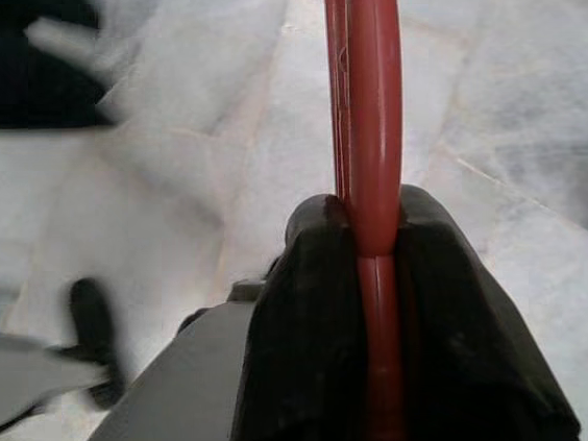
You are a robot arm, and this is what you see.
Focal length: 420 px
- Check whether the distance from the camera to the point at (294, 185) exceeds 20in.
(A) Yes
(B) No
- A
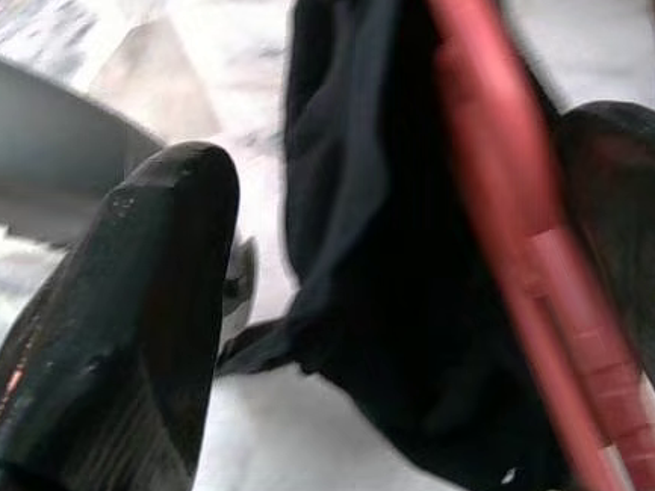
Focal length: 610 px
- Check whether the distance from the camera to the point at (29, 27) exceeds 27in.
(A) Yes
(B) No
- A
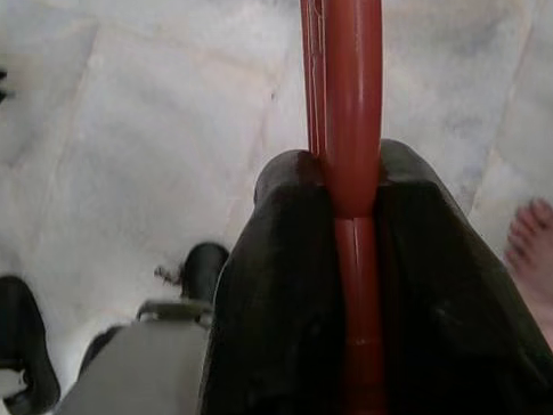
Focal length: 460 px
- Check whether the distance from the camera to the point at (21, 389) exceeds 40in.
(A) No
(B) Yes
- A
